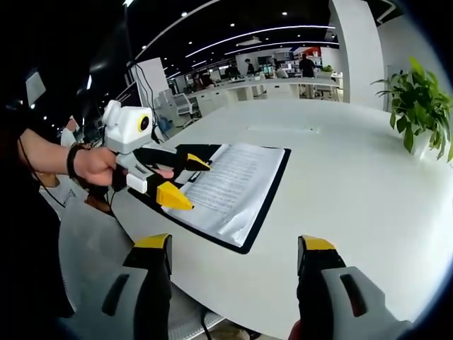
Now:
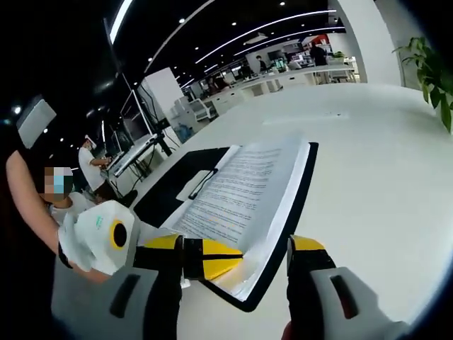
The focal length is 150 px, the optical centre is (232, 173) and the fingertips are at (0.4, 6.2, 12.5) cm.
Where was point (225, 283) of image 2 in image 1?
[225, 234]
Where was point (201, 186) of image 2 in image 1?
[199, 173]
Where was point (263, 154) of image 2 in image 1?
[250, 154]
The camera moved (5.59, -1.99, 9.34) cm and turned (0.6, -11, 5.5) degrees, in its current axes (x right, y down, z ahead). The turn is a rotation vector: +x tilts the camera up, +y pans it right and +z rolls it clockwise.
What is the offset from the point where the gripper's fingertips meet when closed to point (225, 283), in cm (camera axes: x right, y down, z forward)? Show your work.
In image 1: (225, 234)
Lens distortion: too large to triangulate
Depth by eye ~ 13.4 cm
Right of the camera ~ -0.8 cm
Down from the camera ~ 12.3 cm
Offset = (right, down, depth) - fingertips = (-0.8, 12.3, 13.4) - (0.4, 6.2, 12.5) = (-1.2, 6.1, 0.9) cm
If I closed now, would that point be between the fingertips? no
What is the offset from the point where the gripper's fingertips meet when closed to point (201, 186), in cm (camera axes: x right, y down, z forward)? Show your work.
In image 1: (199, 173)
Lens distortion: small
Corrected for the turn = (199, 173) rotated by (-0.6, 11, -5.5) degrees = (228, 176)
Disparity in x = 228 - 201 = 27 px
Pixels from centre = 228 - 232 = -4 px
Depth = (focal length * move right - pixels from centre * move ahead) / disparity = (150 * 5.59 - (-4) * 9.34) / 27 = (838.5 - (-37.36)) / 27 = 875.86 / 27 = 32.4 cm
Right of the camera ~ -6.9 cm
Down from the camera ~ 2.9 cm
Offset = (right, down, depth) - fingertips = (-6.9, 2.9, 32.4) - (0.4, 6.2, 12.5) = (-7.3, -3.3, 19.9) cm
If I closed now, would that point be between the fingertips? no
